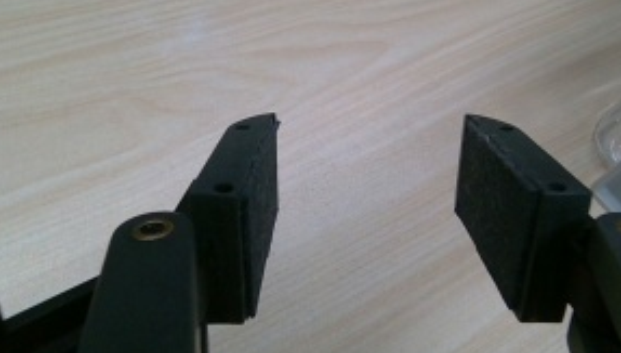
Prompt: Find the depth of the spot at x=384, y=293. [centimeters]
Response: 16.9

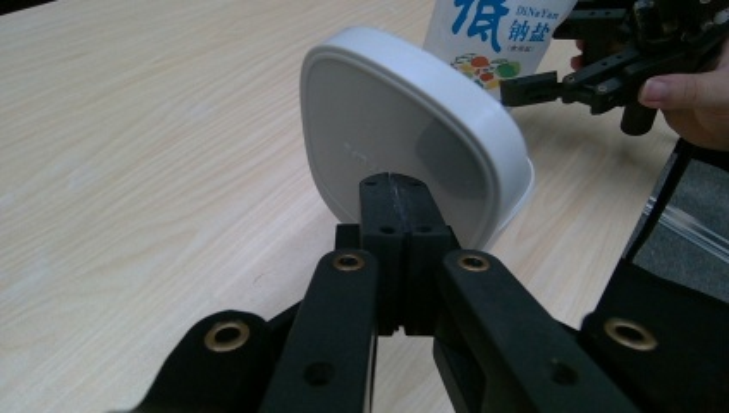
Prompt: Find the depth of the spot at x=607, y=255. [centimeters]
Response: 28.2

